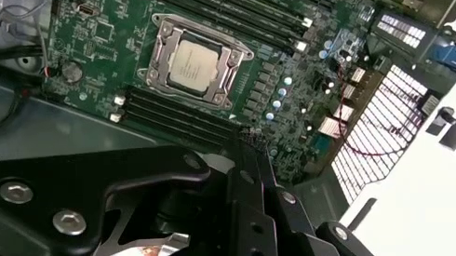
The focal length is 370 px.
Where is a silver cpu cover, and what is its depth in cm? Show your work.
Position in the image: (163, 47)
Opposite edges: (180, 95), (206, 27)
Size in pixels = sqrt((206 - 180)**2 + (95 - 27)**2) = 73 px
Physical size ~ 7.0 cm
Distance = focal length * physical size / size in pixels = 370 * 7.0 / 73 = 35.5 cm
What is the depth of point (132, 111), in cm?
39.3
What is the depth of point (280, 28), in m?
0.343
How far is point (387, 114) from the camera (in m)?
0.295
